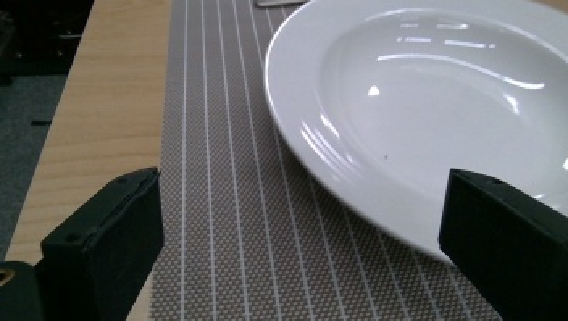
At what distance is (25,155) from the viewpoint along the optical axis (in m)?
0.994

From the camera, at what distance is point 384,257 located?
0.158 meters

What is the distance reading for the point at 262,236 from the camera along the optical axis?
16.1 centimetres

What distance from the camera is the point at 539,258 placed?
68mm

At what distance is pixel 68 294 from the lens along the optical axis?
0.061m

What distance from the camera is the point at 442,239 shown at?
98 mm

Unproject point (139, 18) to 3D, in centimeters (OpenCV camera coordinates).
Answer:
(-11.2, -11.0, 26.9)

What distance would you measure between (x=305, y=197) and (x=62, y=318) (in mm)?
125

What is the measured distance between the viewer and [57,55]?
1256 millimetres

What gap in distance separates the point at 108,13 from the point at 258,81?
0.144 meters

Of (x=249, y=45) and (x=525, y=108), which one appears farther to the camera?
(x=249, y=45)

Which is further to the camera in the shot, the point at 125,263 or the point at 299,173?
the point at 299,173

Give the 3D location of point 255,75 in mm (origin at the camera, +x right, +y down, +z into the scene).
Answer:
(-19, -56, 232)

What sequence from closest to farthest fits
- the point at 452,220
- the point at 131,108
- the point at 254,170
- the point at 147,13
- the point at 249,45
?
1. the point at 452,220
2. the point at 254,170
3. the point at 131,108
4. the point at 249,45
5. the point at 147,13

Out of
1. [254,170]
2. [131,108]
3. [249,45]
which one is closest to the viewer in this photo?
[254,170]

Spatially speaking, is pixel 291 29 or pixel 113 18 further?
pixel 113 18

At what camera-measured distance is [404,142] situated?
0.191 m

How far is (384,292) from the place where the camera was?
148mm

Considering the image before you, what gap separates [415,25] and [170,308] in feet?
0.718

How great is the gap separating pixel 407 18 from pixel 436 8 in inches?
0.81

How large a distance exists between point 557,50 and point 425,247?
17.3cm

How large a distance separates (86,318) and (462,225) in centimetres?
8.7

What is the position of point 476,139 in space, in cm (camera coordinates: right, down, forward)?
(10.6, -1.1, 19.6)
